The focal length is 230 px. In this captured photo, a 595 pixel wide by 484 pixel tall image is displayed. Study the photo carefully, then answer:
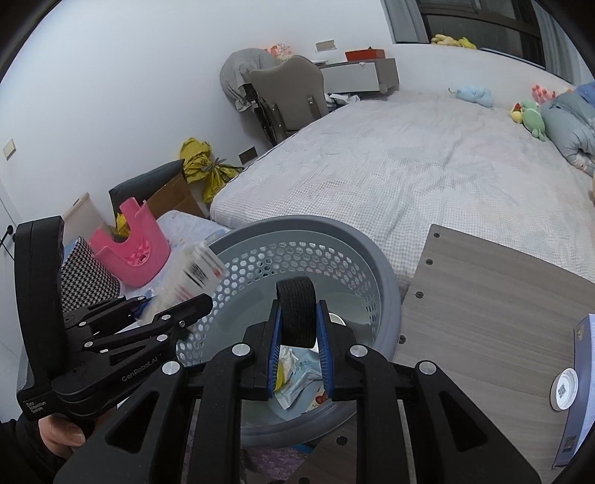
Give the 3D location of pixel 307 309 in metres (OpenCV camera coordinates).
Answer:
(0.005, 0.032, 0.116)

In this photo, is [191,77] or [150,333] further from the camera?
[191,77]

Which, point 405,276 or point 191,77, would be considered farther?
point 191,77

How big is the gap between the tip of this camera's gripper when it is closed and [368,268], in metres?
0.11

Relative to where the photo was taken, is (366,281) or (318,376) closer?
(366,281)

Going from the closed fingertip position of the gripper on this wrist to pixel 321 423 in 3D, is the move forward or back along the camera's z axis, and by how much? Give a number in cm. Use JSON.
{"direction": "back", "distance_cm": 1.8}

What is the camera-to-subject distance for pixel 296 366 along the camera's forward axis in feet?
1.15

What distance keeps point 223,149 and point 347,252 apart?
5.052ft

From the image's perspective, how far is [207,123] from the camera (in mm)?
1308

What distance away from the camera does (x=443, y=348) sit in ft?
0.49

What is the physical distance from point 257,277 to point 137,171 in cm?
126.5

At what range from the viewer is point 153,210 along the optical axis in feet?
3.01

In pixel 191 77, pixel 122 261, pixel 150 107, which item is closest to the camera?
pixel 122 261

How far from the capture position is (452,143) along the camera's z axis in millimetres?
550

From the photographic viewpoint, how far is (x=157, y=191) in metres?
0.91

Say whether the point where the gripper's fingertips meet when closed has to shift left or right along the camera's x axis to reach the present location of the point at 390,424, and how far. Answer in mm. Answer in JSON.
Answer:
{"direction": "right", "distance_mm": 23}

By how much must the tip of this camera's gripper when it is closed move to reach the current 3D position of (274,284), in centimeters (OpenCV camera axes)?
(-3.8, 1.9, 22.3)

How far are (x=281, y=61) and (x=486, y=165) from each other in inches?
56.80

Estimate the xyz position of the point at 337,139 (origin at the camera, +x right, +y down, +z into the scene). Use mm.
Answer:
(138, -385, 733)

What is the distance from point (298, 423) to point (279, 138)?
1.59 metres

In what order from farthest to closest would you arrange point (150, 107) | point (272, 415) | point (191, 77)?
1. point (191, 77)
2. point (150, 107)
3. point (272, 415)

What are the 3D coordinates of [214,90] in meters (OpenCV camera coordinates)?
(-0.584, -1.101, 1.232)

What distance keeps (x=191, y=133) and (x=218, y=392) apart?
159.4 centimetres

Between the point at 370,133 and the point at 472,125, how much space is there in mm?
481

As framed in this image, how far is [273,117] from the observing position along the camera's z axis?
51.29 inches

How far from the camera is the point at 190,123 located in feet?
4.00

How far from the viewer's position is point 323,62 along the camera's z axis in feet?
4.24
